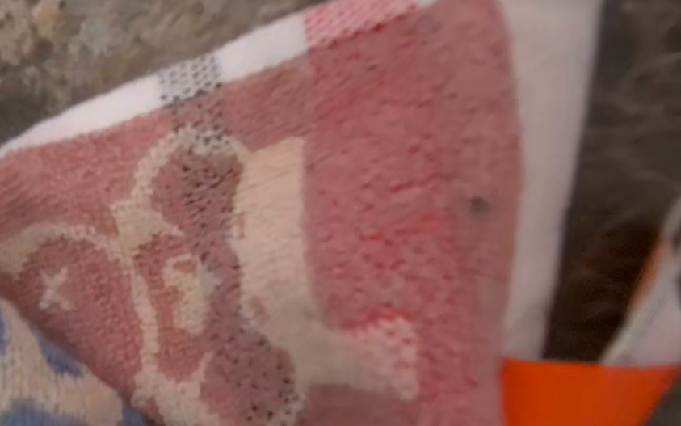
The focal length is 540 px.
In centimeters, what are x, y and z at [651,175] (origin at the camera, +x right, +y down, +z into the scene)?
(4.3, -0.4, 10.0)

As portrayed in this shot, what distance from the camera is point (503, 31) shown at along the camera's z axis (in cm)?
9.2

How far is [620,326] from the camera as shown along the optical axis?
0.331 feet

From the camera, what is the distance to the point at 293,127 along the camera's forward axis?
0.296 ft

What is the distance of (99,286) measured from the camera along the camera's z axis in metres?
0.087

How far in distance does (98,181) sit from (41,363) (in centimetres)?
3.1

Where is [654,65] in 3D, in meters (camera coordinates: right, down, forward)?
(0.042, -0.019, 0.099)

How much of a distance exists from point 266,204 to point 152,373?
3.3cm

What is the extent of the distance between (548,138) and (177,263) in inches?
2.29

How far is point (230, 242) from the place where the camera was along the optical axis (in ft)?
0.290

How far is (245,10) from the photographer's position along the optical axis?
9.6 centimetres

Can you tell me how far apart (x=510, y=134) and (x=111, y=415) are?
0.235ft

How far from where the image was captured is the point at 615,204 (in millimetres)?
100

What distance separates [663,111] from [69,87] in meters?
0.094

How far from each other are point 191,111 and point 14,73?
0.038 metres

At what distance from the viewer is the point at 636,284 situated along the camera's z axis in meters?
0.101

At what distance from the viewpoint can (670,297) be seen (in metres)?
0.098

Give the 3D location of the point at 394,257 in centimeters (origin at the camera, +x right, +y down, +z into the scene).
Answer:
(0.7, 0.6, 8.6)
